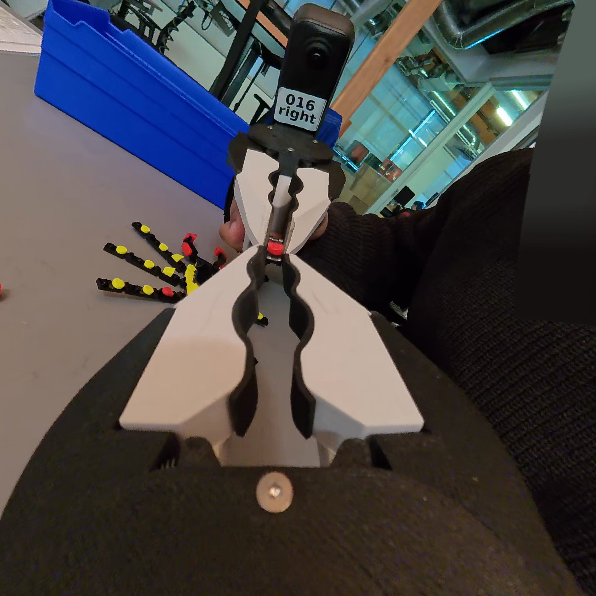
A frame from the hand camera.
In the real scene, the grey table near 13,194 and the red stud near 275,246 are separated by 22.1 centimeters, point to point.
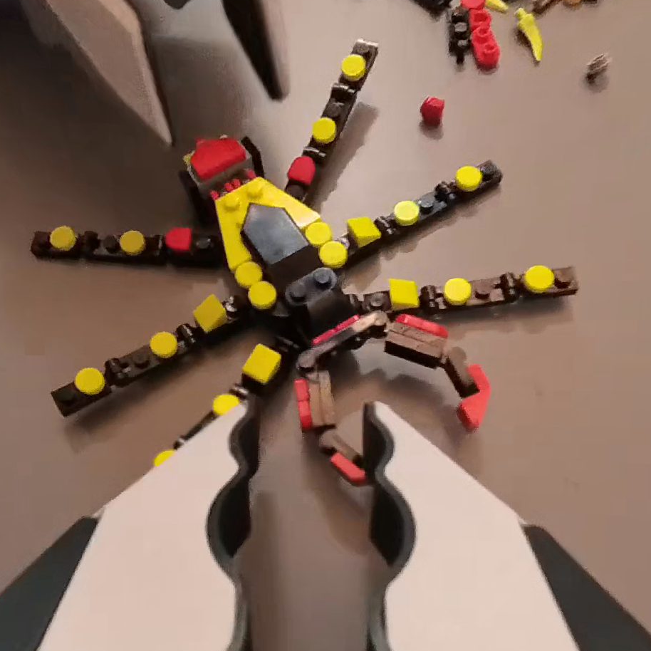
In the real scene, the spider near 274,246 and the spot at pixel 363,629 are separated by 11.2 centimeters, point to point.
